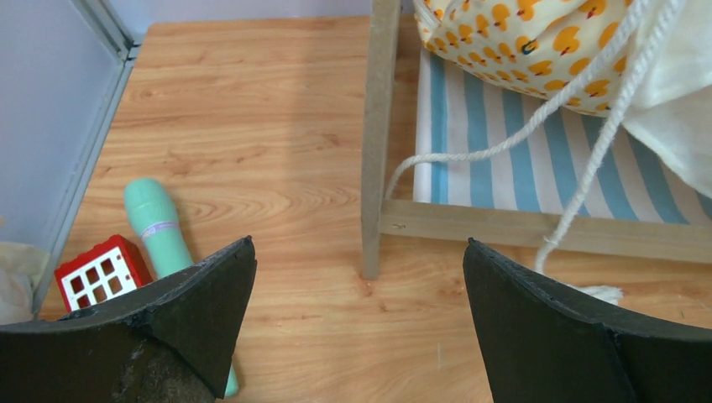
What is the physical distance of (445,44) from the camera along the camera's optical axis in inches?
12.02

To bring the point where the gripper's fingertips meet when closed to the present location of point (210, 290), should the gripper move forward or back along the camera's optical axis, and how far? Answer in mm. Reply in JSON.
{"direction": "back", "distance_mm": 45}

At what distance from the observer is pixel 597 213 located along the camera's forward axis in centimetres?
30.0

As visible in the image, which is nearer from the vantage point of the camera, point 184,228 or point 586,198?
point 586,198

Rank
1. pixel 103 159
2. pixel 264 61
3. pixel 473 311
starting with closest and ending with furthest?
pixel 473 311
pixel 103 159
pixel 264 61

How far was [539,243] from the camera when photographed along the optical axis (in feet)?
0.885

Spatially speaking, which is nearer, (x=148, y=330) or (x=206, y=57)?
(x=148, y=330)

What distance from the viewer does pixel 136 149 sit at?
44.6cm

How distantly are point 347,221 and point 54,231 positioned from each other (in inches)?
13.16

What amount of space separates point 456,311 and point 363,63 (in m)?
0.353

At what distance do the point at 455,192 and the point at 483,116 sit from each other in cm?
9.2

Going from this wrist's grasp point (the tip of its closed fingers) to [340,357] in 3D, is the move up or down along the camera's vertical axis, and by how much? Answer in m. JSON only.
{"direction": "down", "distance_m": 0.121}

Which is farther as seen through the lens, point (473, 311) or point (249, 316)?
point (249, 316)

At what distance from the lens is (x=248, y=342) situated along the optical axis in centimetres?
33.6

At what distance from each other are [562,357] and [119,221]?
0.449m

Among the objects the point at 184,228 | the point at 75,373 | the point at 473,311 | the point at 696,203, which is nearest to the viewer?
the point at 75,373

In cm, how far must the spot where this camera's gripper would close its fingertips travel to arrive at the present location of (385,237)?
23.6

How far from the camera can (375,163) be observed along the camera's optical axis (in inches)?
8.03

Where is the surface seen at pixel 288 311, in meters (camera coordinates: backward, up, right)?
(-0.349, -0.103, -0.071)

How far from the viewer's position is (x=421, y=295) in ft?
1.163

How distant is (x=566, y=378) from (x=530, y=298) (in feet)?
0.067

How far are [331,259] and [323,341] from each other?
0.080m

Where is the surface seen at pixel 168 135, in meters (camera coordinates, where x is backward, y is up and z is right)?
(-0.455, 0.087, -0.245)

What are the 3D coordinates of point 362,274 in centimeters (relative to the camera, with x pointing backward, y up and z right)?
(-36.5, -7.0, 0.0)

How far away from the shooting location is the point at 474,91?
35.5 cm

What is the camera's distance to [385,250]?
0.378 m

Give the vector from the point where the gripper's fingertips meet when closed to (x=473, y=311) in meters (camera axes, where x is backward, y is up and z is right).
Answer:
(0.014, -0.022, 0.043)
